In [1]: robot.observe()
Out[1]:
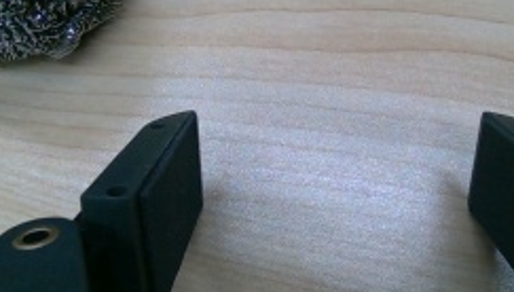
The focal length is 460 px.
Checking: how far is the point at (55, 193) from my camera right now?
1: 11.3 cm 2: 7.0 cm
1: 11.3 cm
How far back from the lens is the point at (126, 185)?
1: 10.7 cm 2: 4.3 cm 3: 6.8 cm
3: 6.8 cm
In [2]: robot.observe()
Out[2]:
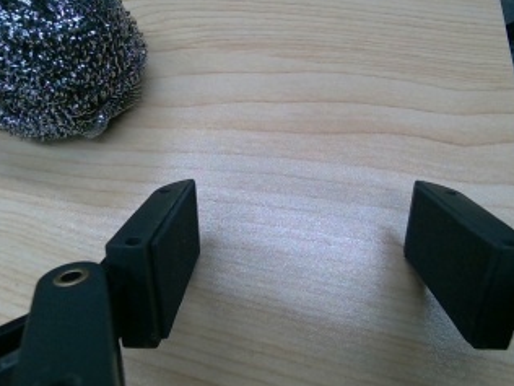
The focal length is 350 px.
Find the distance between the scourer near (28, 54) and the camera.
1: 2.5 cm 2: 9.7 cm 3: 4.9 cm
2: 9.7 cm
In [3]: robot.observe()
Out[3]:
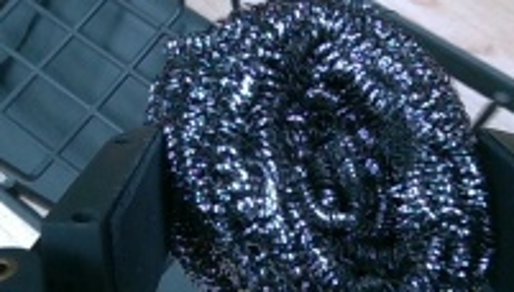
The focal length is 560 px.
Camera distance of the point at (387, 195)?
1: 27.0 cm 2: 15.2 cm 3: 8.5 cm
3: 8.5 cm
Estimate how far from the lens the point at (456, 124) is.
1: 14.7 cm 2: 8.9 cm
2: 8.9 cm
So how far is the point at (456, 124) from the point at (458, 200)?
1.3 cm
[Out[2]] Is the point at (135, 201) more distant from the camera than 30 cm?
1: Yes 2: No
2: No
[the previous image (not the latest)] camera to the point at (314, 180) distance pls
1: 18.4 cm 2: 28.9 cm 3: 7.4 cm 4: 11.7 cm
4: 11.7 cm
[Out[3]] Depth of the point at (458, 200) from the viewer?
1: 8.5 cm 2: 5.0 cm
1: 8.5 cm
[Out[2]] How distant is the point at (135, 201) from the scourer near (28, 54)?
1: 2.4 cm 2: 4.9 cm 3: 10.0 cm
2: 4.9 cm
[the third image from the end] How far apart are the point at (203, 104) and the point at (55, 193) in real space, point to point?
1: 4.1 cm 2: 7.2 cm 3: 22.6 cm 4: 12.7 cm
1: 4.1 cm
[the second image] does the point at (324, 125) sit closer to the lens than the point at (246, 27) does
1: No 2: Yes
2: Yes
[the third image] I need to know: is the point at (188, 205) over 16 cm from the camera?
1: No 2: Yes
1: No
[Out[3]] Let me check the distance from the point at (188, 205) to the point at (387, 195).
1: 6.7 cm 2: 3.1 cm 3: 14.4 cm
2: 3.1 cm
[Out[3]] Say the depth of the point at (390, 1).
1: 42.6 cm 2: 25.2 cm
2: 25.2 cm
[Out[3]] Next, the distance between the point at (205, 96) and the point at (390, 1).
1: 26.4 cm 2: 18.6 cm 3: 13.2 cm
2: 18.6 cm
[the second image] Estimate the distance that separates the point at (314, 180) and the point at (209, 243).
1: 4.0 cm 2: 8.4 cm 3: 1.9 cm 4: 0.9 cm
1: 4.0 cm
